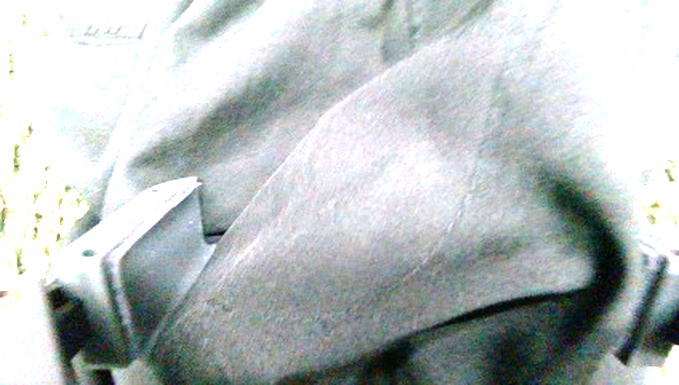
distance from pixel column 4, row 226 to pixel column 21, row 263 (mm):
15
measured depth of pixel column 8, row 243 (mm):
128
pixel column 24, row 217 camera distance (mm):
135
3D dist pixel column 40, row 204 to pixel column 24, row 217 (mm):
9
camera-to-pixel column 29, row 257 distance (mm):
134
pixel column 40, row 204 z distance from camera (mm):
142
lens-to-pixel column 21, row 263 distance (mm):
132
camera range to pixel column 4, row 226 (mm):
127
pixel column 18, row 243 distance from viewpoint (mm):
131
